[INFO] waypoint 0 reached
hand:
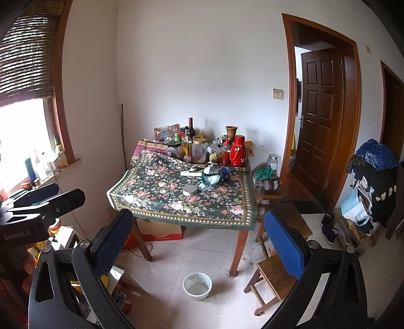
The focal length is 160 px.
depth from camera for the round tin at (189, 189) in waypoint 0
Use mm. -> 764 mm.
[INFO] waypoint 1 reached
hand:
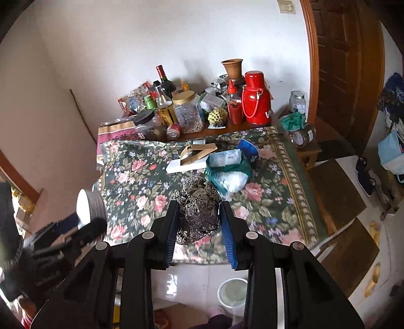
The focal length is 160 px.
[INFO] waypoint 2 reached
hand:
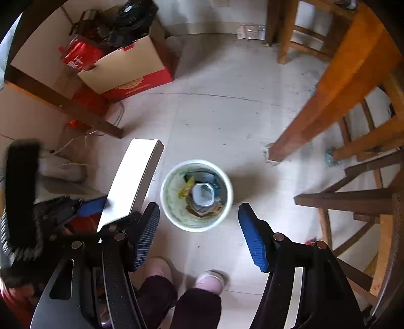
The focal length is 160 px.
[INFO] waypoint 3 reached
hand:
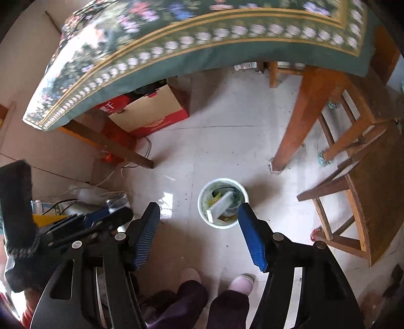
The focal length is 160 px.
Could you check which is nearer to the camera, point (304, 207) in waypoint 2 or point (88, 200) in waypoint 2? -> Point (88, 200) in waypoint 2.
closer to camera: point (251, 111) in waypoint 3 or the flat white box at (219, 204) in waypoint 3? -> The flat white box at (219, 204) in waypoint 3.
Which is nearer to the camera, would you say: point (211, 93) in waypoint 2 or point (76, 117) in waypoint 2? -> Point (76, 117) in waypoint 2.
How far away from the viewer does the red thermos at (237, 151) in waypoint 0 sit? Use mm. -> 924 mm.
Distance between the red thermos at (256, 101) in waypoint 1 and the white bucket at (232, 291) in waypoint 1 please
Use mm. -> 997 mm.
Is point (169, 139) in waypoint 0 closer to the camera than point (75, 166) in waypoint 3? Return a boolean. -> False
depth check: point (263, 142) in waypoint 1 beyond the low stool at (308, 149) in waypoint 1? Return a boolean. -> False
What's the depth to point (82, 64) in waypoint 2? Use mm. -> 387 mm.
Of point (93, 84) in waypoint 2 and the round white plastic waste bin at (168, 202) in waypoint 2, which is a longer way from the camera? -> Point (93, 84) in waypoint 2.
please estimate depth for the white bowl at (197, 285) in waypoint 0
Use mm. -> 881 mm.
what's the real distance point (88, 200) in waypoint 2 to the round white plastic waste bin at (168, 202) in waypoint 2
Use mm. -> 262 mm.
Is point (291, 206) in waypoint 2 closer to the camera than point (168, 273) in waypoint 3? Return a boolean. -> True
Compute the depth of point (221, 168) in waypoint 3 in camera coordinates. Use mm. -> 747 mm.
